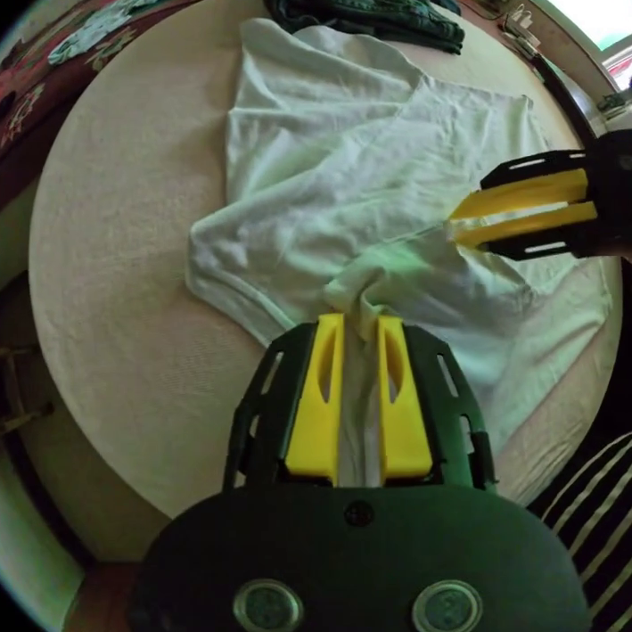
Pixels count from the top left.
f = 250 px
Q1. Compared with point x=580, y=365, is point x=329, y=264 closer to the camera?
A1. Yes.

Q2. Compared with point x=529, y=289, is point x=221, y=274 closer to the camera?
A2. Yes.

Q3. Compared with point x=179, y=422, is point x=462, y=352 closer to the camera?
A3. No.

